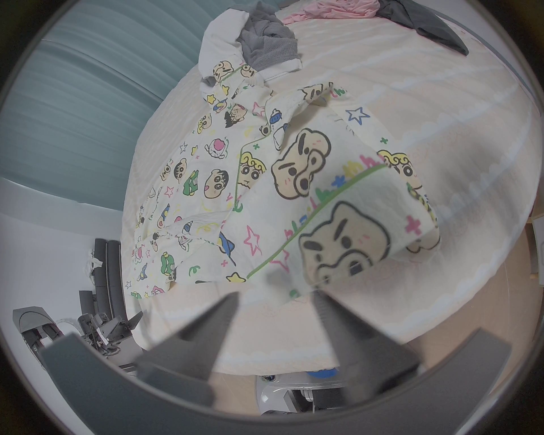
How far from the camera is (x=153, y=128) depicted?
0.616 metres

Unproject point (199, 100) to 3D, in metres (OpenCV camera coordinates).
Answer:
(-0.216, -0.351, 0.342)

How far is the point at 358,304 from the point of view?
4.07 inches

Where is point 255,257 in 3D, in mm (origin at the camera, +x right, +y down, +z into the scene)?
(-15, 37, 133)

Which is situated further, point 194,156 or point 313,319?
point 194,156

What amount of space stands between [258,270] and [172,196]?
0.250m

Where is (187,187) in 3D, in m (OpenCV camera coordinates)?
(-0.147, -0.053, 0.233)

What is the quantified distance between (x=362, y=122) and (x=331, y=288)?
170 mm

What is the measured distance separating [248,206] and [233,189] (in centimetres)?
6.8

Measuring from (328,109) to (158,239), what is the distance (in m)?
0.352

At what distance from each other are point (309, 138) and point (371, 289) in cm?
12.7

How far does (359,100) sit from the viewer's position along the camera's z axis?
0.430 feet

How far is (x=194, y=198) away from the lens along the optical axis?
0.219m

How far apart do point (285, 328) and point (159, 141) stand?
69.5cm

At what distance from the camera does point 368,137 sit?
12.0 centimetres

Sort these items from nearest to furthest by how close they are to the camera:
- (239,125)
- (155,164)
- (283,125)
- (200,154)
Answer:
(283,125)
(239,125)
(200,154)
(155,164)

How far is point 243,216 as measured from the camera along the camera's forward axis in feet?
0.431

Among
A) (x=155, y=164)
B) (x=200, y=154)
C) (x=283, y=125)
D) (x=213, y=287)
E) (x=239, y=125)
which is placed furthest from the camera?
(x=155, y=164)

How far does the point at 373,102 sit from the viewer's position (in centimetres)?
12.3

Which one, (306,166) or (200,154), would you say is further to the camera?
(200,154)

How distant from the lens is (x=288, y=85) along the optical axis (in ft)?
0.617

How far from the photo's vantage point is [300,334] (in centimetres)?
12.0

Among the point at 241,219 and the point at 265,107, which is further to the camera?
the point at 265,107
